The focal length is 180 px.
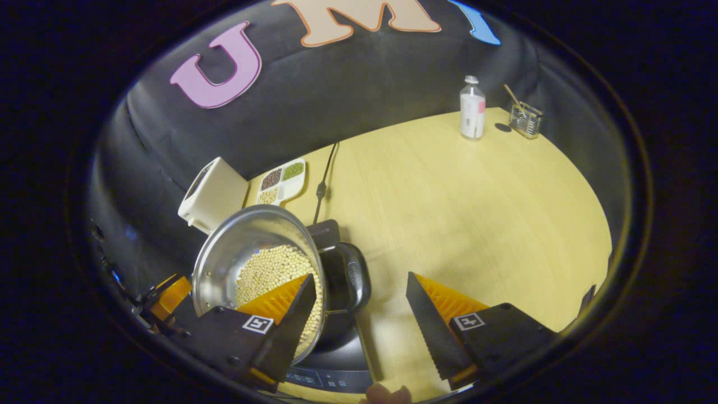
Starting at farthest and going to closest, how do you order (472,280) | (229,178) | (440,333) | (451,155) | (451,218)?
(229,178) → (451,155) → (451,218) → (472,280) → (440,333)

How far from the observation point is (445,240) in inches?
10.06

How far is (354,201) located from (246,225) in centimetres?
21.0

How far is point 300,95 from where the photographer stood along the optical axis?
0.352 meters

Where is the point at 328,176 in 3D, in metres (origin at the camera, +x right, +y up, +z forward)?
(-0.076, 0.083, 0.429)

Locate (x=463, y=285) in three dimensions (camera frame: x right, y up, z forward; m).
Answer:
(0.148, -0.129, 0.203)

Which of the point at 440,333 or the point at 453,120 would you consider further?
the point at 453,120

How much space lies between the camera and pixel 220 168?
371 mm

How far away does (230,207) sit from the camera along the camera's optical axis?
385 millimetres

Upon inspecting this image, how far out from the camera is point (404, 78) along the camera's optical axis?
349 mm

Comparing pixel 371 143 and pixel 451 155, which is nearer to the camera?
pixel 451 155

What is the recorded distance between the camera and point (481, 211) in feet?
0.858

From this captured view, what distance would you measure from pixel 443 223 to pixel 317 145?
1.397ft

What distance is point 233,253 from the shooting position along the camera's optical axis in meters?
0.247

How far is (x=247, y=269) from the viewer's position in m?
0.245

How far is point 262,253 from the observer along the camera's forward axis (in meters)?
0.256

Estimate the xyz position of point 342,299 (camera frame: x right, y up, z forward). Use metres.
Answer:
(-0.021, -0.124, 0.186)

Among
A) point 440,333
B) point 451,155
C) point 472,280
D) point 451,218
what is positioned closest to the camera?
point 440,333

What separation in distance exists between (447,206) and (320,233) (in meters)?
0.219

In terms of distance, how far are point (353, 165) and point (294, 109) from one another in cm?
23.9

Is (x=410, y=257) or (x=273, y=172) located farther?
(x=273, y=172)

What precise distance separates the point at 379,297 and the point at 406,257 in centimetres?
8.0

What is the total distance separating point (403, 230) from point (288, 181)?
0.310 m
